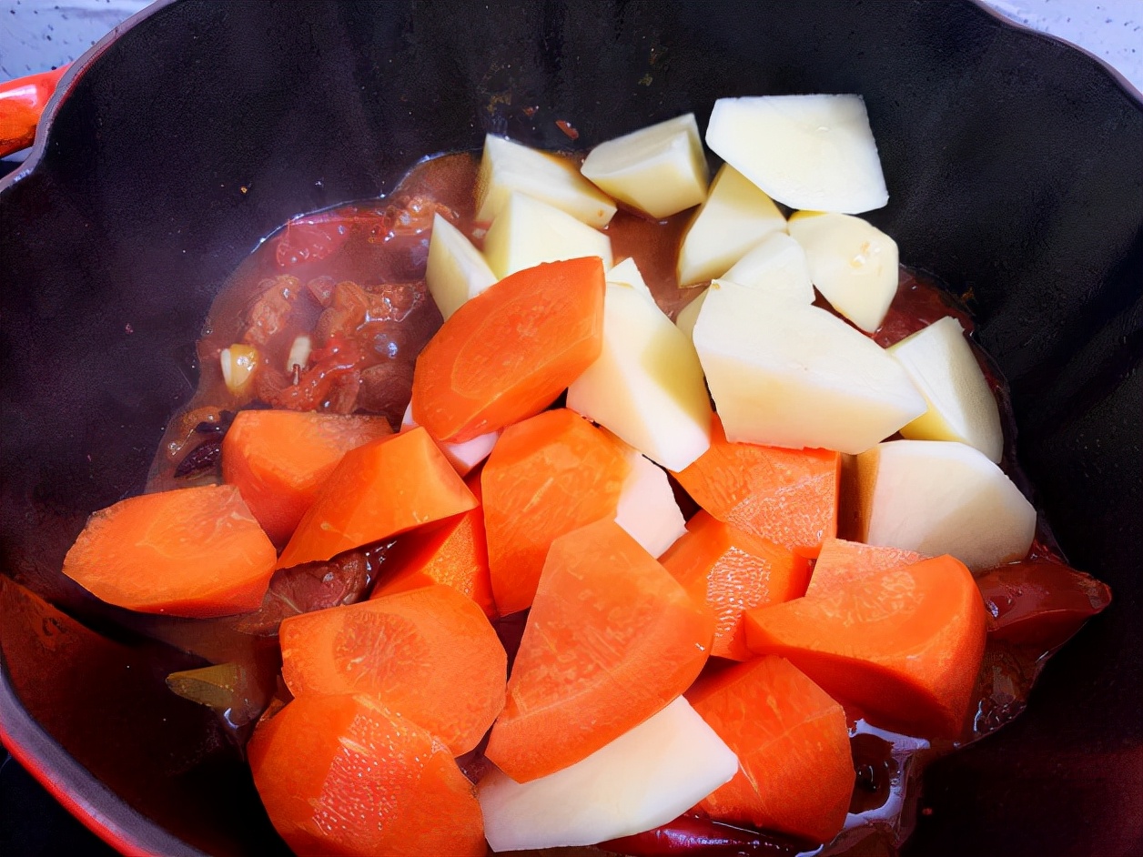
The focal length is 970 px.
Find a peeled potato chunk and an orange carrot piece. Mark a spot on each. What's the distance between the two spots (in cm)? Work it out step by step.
Peeled potato chunk: pixel (798, 375), depth: about 19.0 cm
Orange carrot piece: pixel (597, 652), depth: about 17.2 cm
Offset in the image plane: about 6.4 cm
Depth offset = 19.0 - 17.2 = 1.8 cm
Distance = sqrt(offset in the image plane^2 + depth offset^2) = sqrt(6.4^2 + 1.8^2) = 6.6 cm
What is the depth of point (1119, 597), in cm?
19.5
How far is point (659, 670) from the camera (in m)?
0.17
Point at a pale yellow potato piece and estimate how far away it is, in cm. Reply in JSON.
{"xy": [943, 502], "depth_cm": 20.2}
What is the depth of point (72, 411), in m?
0.20
